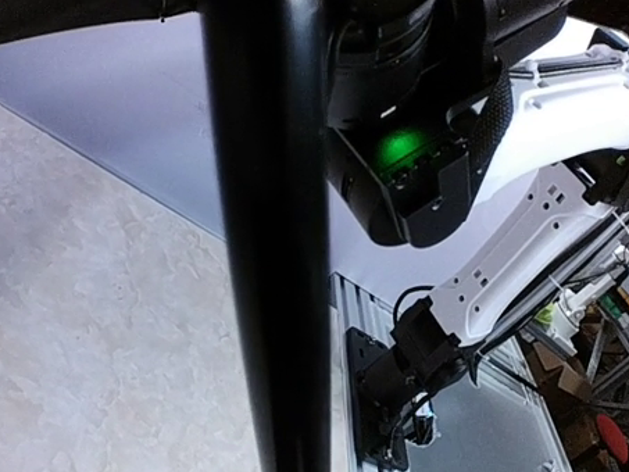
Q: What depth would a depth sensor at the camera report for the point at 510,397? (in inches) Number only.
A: 32.3
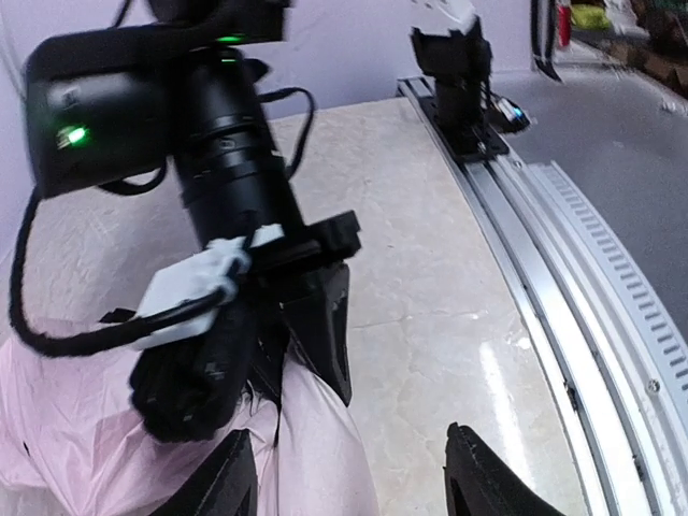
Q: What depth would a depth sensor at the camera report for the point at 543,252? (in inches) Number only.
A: 11.8
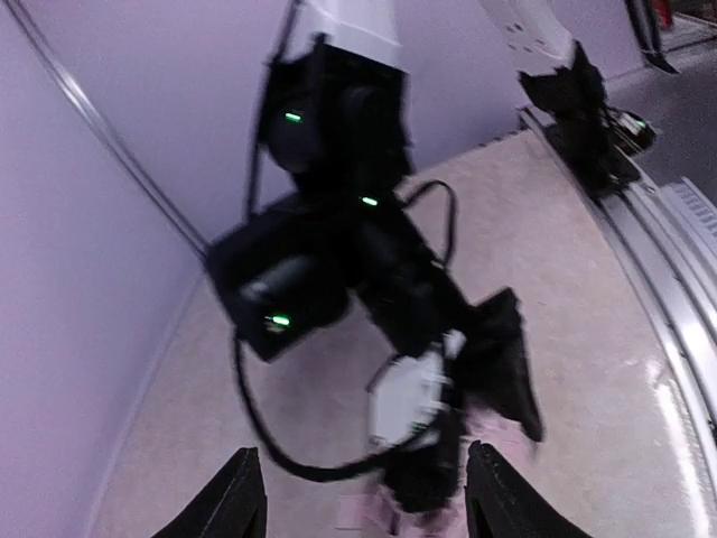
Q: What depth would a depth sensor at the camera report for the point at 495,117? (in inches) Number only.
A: 25.3
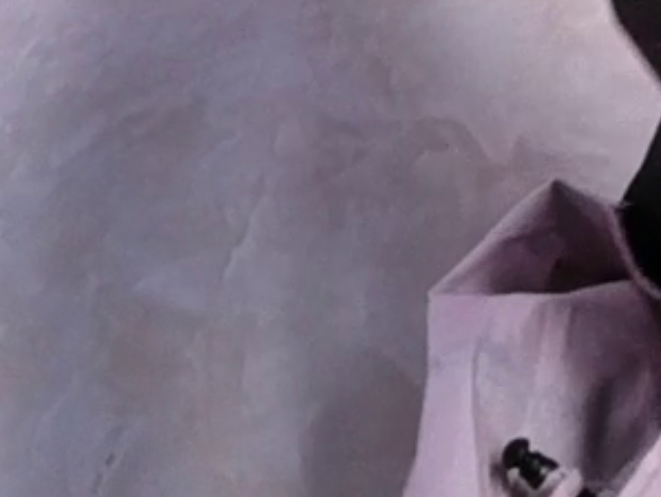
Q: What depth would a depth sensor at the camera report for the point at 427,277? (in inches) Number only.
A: 6.8
